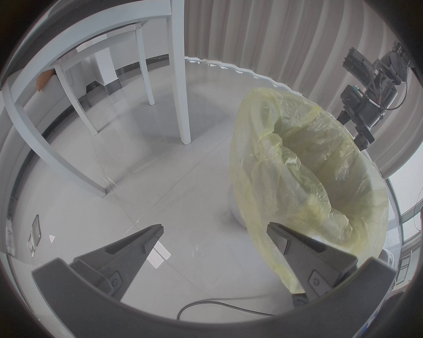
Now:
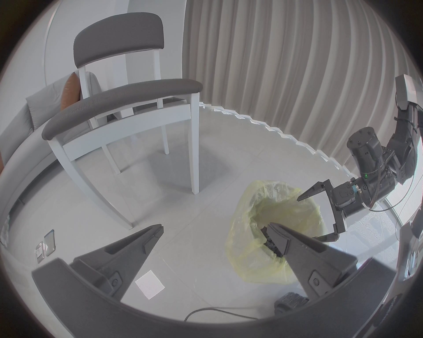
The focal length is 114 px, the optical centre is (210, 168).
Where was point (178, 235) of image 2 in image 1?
[163, 199]
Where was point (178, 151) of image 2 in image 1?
[166, 101]
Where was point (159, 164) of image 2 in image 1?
[143, 116]
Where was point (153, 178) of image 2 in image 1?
[134, 131]
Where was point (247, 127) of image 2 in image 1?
[250, 79]
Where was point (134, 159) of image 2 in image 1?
[114, 116]
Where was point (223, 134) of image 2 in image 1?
[221, 84]
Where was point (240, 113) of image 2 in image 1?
[240, 66]
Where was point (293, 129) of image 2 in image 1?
[302, 86]
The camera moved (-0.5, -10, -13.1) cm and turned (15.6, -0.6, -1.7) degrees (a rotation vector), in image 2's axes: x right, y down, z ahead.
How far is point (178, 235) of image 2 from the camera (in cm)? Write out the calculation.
In image 1: (163, 199)
Lens distortion: too large to triangulate
Depth by eye ≈ 39.4 cm
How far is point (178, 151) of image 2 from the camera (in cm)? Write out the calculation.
In image 1: (166, 101)
Lens distortion: too large to triangulate
Depth by eye ≈ 75.8 cm
